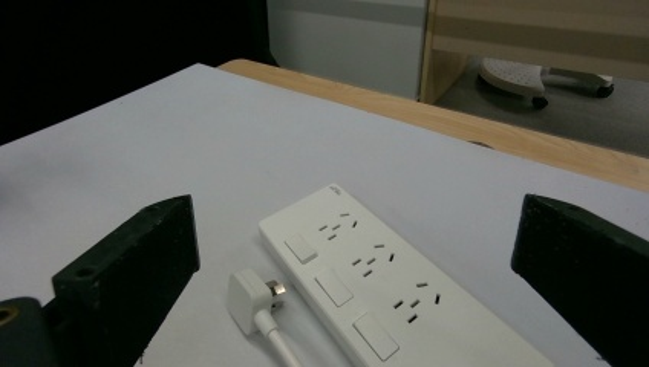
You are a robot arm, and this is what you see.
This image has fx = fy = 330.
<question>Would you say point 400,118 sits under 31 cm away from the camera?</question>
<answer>no</answer>
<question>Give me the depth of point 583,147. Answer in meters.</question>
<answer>Approximately 0.400 m.</answer>
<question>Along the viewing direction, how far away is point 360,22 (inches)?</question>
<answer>Around 57.0 in.</answer>
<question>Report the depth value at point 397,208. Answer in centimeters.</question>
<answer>Close to 32.3 cm.</answer>
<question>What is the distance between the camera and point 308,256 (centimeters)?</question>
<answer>That's 25.5 cm.</answer>
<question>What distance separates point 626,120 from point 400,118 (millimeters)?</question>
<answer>That's roughly 1525 mm.</answer>
